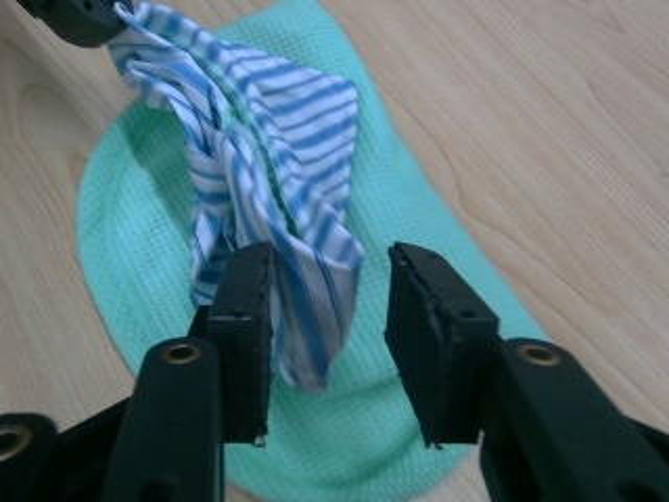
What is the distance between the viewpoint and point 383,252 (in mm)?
161

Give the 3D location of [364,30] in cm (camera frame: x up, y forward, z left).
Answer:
(11.0, 22.8, -1.5)

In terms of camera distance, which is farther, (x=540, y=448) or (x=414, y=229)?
(x=414, y=229)

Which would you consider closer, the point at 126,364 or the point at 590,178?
the point at 126,364

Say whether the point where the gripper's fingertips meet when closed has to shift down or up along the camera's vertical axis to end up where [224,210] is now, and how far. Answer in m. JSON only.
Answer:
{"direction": "up", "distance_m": 0.018}

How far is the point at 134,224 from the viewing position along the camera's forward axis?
0.159 meters

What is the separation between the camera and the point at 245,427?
7.5cm

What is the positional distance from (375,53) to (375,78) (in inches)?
0.66

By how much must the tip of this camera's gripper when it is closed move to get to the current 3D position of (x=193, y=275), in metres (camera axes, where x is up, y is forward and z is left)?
(-0.001, 0.026, 0.042)

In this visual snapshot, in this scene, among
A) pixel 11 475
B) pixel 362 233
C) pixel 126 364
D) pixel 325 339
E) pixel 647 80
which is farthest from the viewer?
pixel 647 80

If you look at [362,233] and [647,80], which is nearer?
[362,233]

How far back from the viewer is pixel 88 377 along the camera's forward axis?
0.448ft

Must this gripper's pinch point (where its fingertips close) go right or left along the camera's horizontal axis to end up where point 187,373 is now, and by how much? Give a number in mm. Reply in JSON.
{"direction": "left", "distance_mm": 19}

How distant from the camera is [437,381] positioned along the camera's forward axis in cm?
7.7

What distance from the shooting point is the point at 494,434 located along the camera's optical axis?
7.1cm

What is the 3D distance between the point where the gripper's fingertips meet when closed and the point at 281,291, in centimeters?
1.2

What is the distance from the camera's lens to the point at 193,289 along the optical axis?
144 millimetres

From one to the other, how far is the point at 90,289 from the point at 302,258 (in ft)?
0.277

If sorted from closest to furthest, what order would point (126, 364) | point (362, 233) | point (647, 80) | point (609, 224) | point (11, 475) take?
1. point (11, 475)
2. point (126, 364)
3. point (362, 233)
4. point (609, 224)
5. point (647, 80)

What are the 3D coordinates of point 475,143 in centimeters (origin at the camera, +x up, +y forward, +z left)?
(4.8, 20.9, -6.2)

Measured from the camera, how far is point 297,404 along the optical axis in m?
0.140

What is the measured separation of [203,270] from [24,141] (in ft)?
0.337

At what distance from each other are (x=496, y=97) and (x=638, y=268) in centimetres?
9.7

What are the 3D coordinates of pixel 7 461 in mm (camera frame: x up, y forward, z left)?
(-25, 49, 38)

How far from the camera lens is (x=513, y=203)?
198mm

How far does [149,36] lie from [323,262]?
95 millimetres
